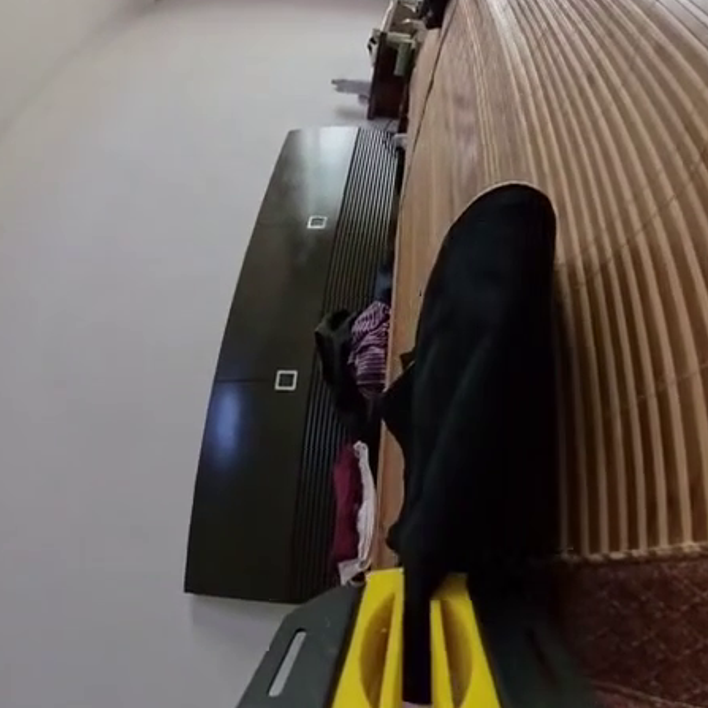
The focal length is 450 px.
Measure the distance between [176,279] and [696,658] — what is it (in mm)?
2060

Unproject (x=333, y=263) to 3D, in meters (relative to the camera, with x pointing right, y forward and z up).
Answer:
(-0.087, 1.888, 0.373)

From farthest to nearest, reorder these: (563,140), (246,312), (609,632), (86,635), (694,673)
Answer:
(246,312) > (86,635) > (563,140) > (609,632) > (694,673)

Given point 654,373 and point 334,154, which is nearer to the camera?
point 654,373

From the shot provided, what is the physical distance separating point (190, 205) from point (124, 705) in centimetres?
212.4

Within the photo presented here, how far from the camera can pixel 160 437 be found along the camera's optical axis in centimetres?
159.1

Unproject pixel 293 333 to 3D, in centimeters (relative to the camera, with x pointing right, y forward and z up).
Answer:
(-22.7, 174.2, 8.3)

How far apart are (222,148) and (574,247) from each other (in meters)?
2.475

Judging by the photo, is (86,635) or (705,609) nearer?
(705,609)

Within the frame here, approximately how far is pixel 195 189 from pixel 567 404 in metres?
2.308

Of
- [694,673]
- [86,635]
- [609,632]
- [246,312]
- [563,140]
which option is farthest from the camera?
[246,312]

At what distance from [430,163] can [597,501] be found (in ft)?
2.858

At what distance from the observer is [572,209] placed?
245mm

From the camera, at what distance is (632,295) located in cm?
17.2

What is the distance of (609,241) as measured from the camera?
19.9cm

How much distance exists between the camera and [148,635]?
127.1 centimetres

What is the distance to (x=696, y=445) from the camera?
0.382 feet

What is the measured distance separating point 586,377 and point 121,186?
256.3 cm

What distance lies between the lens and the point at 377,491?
0.944m

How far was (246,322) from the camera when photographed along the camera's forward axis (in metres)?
1.790

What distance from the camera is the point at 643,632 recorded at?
11.3 centimetres

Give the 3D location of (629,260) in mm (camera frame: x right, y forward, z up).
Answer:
(118, 180, 49)

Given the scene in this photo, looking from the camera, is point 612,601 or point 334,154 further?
point 334,154
